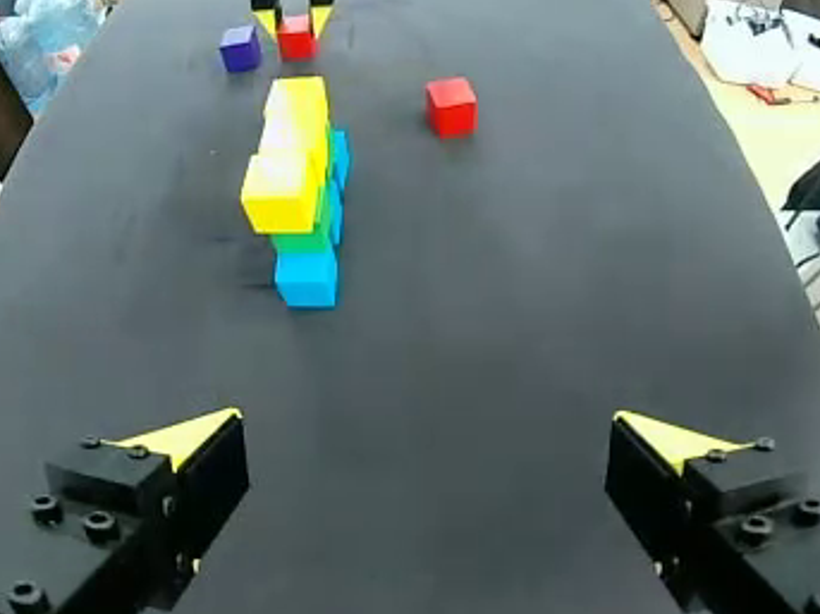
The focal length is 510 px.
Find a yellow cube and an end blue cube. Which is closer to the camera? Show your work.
Yellow cube: at (276, 187), depth ≈ 23.8 cm
End blue cube: at (302, 273), depth ≈ 27.6 cm
Depths: 23.8 < 27.6
Answer: yellow cube
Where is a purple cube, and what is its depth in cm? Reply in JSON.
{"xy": [240, 44], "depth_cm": 41.0}
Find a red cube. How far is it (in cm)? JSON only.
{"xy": [453, 99], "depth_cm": 36.0}
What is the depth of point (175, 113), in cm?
40.3
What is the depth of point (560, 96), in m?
0.406
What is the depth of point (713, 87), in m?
1.637
